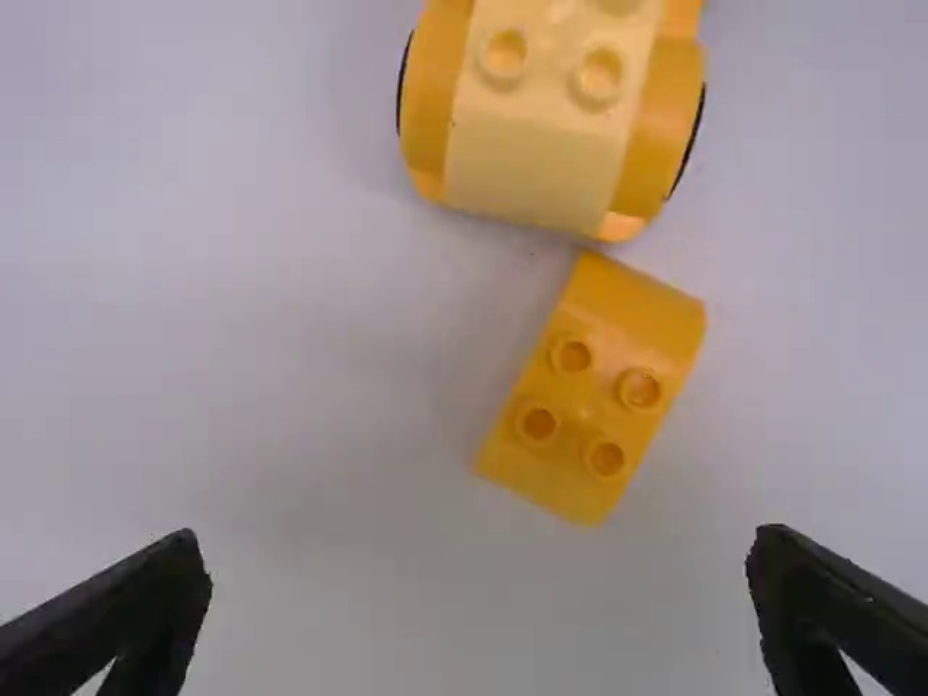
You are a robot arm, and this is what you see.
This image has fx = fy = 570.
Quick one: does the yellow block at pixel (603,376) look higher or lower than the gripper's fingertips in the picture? Higher.
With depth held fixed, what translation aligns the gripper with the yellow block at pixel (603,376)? Right by 2.7 cm / up by 1.5 cm.
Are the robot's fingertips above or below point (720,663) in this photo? Above.
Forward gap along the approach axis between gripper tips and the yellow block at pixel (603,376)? 3.7 cm.
